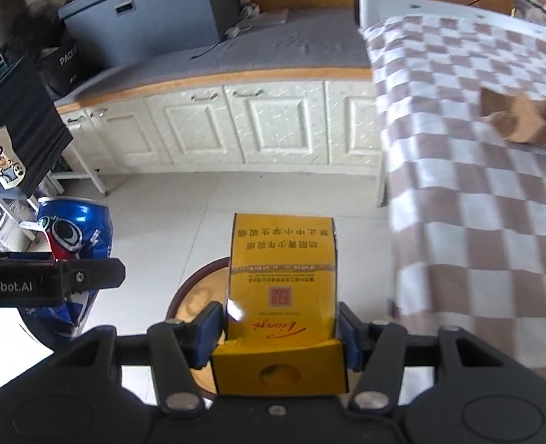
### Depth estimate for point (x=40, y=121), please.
98.9 cm

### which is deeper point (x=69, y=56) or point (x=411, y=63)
Point (x=69, y=56)

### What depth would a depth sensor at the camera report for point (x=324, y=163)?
124.5 cm

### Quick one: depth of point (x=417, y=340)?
8.6 cm

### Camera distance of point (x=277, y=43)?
98.7 cm

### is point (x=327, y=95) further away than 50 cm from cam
Yes

